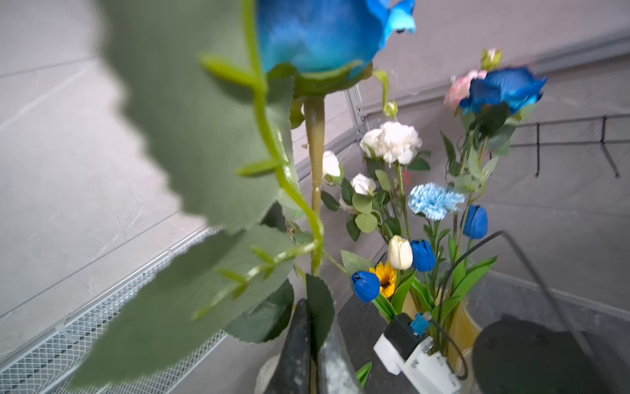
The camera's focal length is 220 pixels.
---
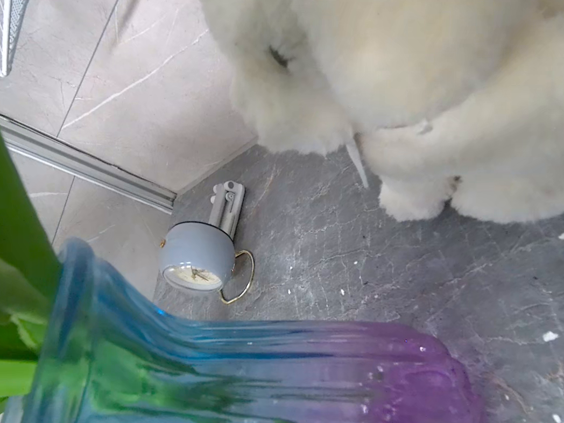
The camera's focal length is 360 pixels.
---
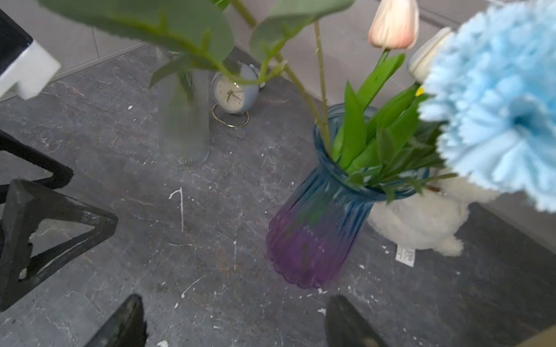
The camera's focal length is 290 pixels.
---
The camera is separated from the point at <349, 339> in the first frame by 0.581 m.
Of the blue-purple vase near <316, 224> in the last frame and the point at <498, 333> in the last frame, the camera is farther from the point at <498, 333> in the last frame.
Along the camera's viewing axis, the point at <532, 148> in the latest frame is 0.104 m out.
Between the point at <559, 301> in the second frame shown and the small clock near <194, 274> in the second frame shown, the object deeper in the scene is the small clock near <194, 274> in the second frame shown.
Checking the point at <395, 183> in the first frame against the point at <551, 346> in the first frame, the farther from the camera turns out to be the point at <395, 183> in the first frame.
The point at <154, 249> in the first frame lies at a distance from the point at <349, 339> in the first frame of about 0.501 m.
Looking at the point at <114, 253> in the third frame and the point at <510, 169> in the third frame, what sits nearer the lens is the point at <510, 169> in the third frame.
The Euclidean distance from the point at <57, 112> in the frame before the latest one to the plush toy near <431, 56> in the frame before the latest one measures 0.645 m.
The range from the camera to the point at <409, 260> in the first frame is 0.303 m.
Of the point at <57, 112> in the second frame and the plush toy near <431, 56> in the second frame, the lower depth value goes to the plush toy near <431, 56> in the second frame.
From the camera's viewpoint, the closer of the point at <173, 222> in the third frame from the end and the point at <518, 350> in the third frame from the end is the point at <518, 350> in the third frame from the end.
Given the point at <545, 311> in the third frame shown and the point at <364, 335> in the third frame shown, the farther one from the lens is the point at <545, 311> in the third frame shown.
